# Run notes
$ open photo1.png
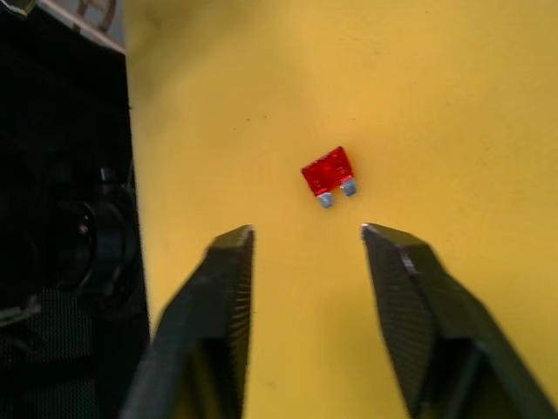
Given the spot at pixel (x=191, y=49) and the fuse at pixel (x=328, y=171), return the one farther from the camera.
The spot at pixel (x=191, y=49)
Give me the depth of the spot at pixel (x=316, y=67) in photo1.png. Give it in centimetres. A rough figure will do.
~15 centimetres
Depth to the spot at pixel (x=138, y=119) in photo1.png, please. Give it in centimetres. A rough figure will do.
~23 centimetres
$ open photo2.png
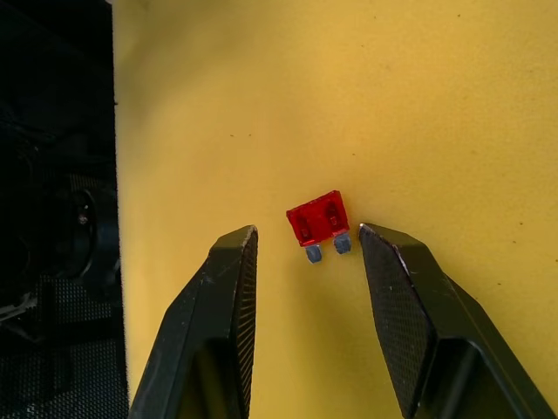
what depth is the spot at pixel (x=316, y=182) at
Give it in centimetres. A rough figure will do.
~12 centimetres
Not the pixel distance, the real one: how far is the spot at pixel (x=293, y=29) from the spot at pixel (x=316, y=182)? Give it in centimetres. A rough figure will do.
~6 centimetres
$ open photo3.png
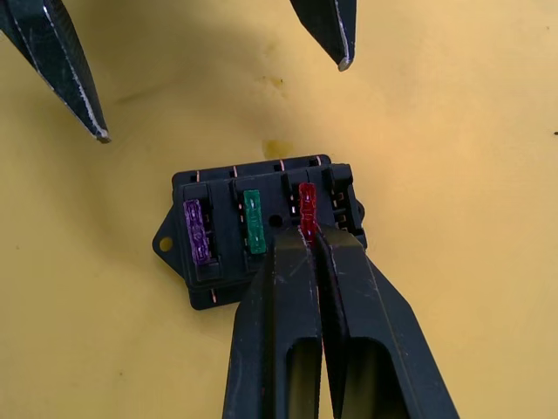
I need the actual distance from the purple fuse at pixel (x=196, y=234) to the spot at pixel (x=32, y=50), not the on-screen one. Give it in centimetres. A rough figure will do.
~7 centimetres
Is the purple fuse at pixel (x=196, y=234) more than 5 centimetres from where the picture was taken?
Yes
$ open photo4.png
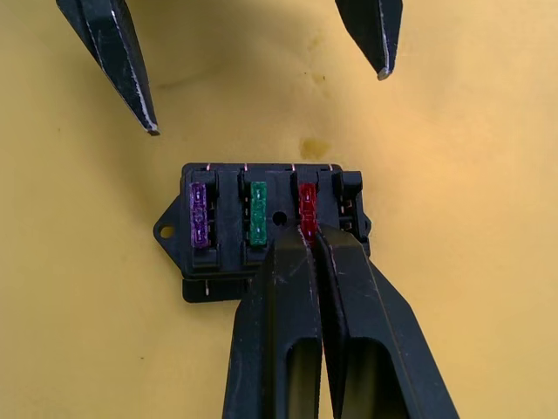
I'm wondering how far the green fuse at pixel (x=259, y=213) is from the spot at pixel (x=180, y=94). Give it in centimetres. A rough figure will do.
~7 centimetres
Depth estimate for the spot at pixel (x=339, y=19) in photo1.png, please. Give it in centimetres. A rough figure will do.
~15 centimetres
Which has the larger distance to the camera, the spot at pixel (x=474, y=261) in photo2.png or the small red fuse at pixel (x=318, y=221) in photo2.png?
The small red fuse at pixel (x=318, y=221) in photo2.png
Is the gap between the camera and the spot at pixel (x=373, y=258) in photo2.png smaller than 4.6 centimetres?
No
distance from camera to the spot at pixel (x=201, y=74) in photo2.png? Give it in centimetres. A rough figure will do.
~16 centimetres
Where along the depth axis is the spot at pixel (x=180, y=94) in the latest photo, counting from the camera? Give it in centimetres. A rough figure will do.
~15 centimetres
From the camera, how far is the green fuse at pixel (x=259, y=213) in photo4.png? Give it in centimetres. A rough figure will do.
~12 centimetres
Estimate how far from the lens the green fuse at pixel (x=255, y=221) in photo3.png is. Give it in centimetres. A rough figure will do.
~12 centimetres
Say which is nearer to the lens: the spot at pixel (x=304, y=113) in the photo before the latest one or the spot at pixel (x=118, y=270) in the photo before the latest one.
The spot at pixel (x=118, y=270) in the photo before the latest one
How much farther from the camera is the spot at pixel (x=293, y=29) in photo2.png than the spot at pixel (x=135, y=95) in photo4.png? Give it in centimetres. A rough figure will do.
4 centimetres
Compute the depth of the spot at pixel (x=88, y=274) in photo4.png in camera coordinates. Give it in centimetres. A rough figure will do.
~12 centimetres
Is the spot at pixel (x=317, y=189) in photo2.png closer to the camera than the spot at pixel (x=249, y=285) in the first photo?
No
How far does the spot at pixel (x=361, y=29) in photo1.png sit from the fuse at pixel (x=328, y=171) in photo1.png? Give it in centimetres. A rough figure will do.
~6 centimetres
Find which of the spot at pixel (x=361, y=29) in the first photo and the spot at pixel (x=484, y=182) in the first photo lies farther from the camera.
The spot at pixel (x=361, y=29) in the first photo
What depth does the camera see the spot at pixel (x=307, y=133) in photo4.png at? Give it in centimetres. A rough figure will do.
~15 centimetres
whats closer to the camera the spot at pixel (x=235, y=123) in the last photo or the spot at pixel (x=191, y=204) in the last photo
The spot at pixel (x=191, y=204) in the last photo
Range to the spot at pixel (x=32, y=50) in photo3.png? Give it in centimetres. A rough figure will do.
~9 centimetres
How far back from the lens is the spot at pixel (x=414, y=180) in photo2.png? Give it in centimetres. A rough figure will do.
~10 centimetres
